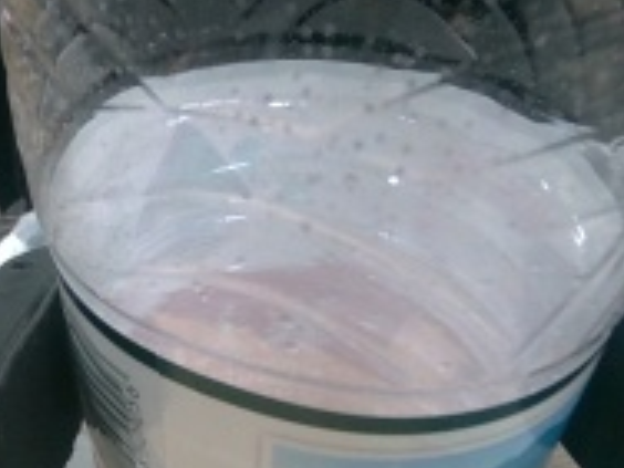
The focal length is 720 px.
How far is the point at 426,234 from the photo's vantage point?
5.8 cm

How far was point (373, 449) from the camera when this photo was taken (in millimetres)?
63

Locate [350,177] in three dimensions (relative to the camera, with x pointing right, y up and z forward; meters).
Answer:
(0.003, 0.004, 0.056)

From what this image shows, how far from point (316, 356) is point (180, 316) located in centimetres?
1.2

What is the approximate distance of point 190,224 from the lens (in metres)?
0.058

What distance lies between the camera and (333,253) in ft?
0.189

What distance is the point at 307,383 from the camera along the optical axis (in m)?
0.060

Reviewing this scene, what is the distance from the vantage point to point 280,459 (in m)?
0.064

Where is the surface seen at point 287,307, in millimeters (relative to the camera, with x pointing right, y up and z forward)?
(-2, -6, 59)

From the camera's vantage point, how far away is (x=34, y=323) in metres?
0.077

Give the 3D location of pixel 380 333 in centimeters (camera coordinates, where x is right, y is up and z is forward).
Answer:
(0.5, -0.8, 6.0)

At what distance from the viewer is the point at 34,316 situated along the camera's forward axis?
0.078 m

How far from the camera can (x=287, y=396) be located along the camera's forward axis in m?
0.061

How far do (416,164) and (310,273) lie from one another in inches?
0.47
